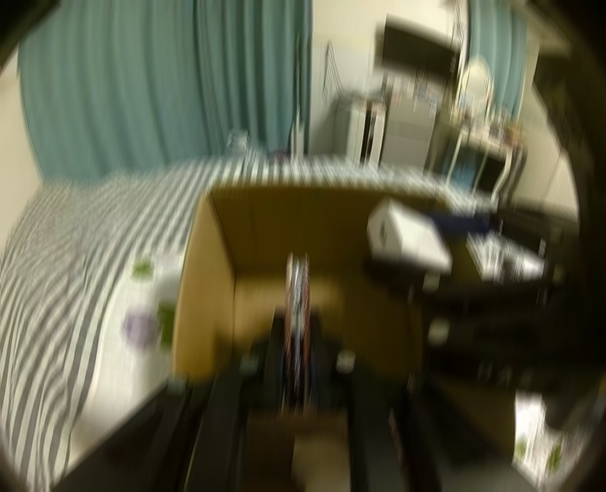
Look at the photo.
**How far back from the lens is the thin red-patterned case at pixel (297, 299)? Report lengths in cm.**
I'd say 9.9 centimeters.

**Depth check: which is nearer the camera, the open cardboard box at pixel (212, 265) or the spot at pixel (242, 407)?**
Going with the spot at pixel (242, 407).

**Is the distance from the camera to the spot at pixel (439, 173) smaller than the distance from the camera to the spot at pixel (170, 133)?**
nope

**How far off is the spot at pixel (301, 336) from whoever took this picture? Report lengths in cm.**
Close to 9.2 centimeters.

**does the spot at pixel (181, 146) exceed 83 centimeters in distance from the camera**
yep

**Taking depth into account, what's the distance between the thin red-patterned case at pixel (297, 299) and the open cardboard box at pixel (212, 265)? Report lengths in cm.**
Approximately 8.2 centimeters.

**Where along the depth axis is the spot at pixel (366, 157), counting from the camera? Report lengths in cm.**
Around 151.7 centimeters.

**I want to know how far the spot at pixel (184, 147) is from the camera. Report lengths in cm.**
The camera is 138.6 centimeters from the spot at pixel (184, 147).

